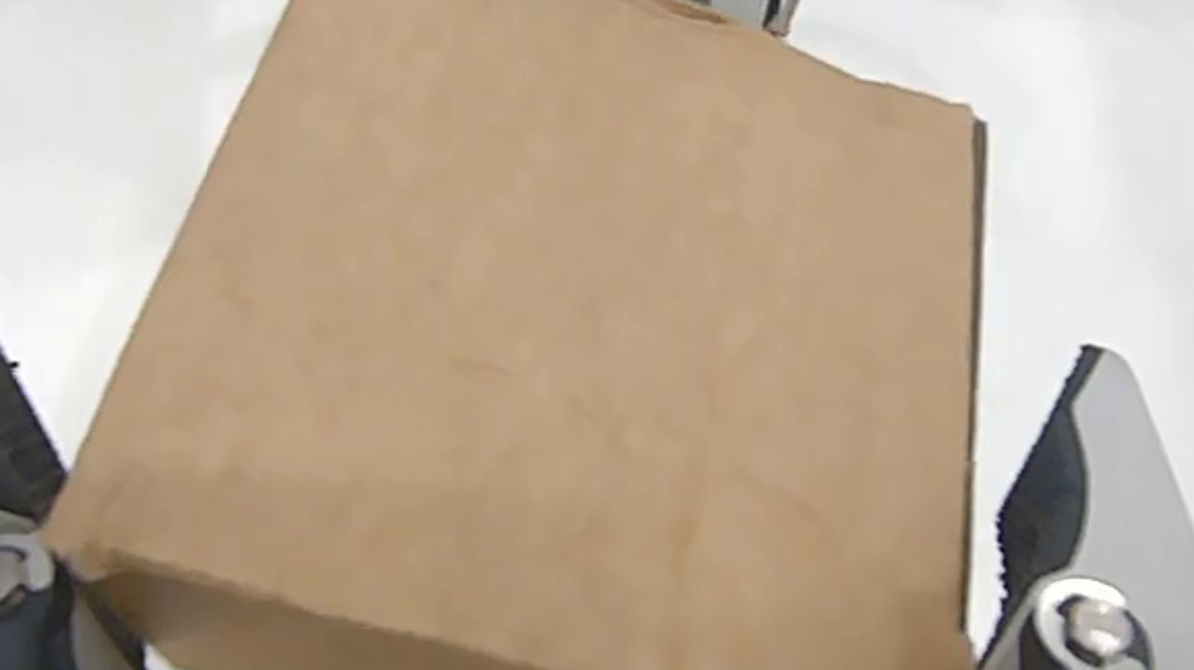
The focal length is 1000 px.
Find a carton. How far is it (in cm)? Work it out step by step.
Location: (559, 364)
Endpoints: (177, 238), (967, 536)
Apparent size = sqrt((967 - 177)^2 + (536 - 238)^2) = 844 px
True size: about 8.0 cm
Depth = focal length * true size / apparent size = 1000 * 8.0 / 844 = 9.5 cm
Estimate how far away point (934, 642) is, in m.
0.089
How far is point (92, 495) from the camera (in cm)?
8.0
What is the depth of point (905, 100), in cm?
11.9
